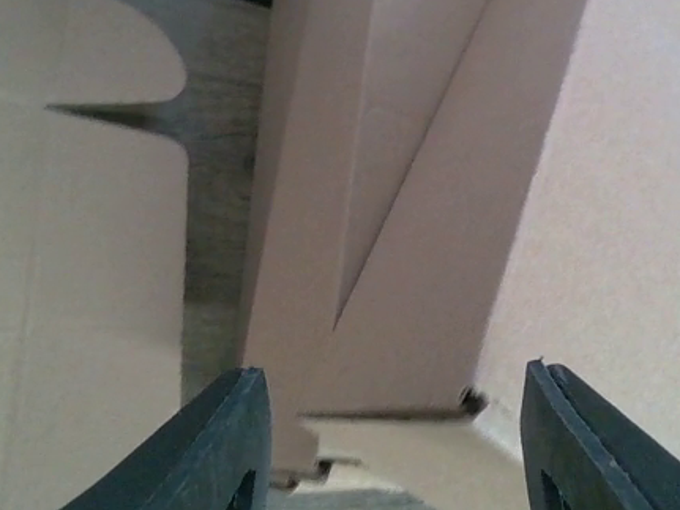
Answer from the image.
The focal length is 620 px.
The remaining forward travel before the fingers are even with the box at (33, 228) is 13 cm.
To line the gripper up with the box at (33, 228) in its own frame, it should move 14 cm to the left and 4 cm down.
